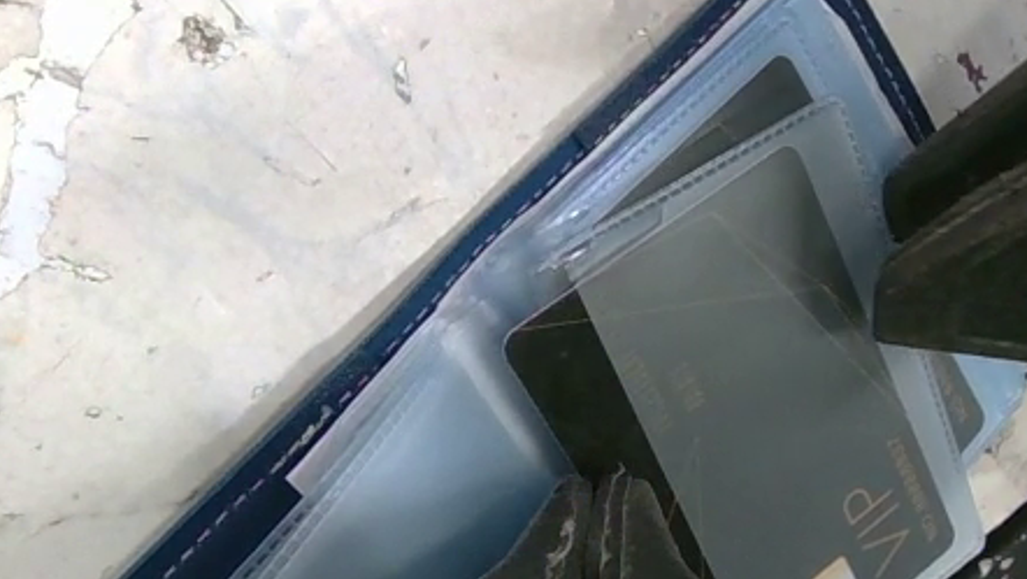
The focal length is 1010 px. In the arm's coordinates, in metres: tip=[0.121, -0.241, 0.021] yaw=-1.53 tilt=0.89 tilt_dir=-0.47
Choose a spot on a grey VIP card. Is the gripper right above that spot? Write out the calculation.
Grey VIP card: pixel (777, 408)
Where the gripper would land: (565, 482)
Error right in the picture: about 0.034 m
Error up in the picture: about 0.012 m
Picture right, in the arm's axes = (cos(yaw), sin(yaw)) = (cos(-1.53), sin(-1.53)) = (0.041, -0.999)
Picture up, in the arm's axes = (-sin(yaw), cos(yaw)) = (0.999, 0.041)
Move = error right * picture right + error up * picture up = 0.034 * (0.041, -0.999) + 0.012 * (0.999, 0.041) = (0.013, -0.033) m
Target = tip + move = (0.121, -0.241) + (0.013, -0.033) = (0.134, -0.274) m
Distance to move = sqrt(0.013^2 + (-0.033)^2) = 0.035 m
Lined up (within 0.02 m)? 0.035 >= 0.02, so no
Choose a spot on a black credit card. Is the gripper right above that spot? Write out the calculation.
Black credit card: pixel (577, 387)
Where the gripper would land: (565, 482)
Error right in the picture: about -0.003 m
Error up in the picture: about 0.017 m
Picture right, in the arm's axes = (cos(yaw), sin(yaw)) = (cos(-1.53), sin(-1.53)) = (0.041, -0.999)
Picture up, in the arm's axes = (-sin(yaw), cos(yaw)) = (0.999, 0.041)
Move = error right * picture right + error up * picture up = -0.003 * (0.041, -0.999) + 0.017 * (0.999, 0.041) = (0.017, 0.004) m
Target = tip + move = (0.121, -0.241) + (0.017, 0.004) = (0.138, -0.237) m
Distance to move = sqrt(0.017^2 + 0.004^2) = 0.017 m
Lined up (within 0.02 m)? 0.017 < 0.02, so yes
